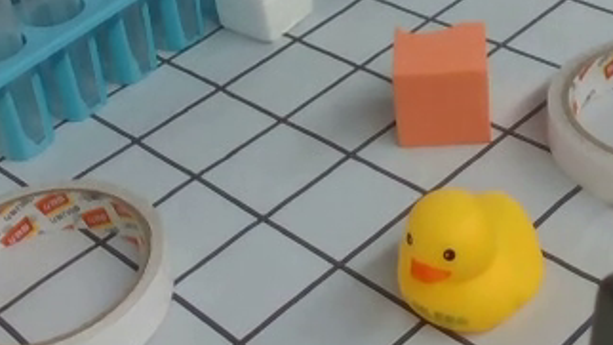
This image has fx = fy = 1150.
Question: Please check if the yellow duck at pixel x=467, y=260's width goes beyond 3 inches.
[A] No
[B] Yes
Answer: [A] No

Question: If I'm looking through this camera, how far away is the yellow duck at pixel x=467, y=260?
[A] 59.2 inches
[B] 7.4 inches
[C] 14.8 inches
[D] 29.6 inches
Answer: [C] 14.8 inches

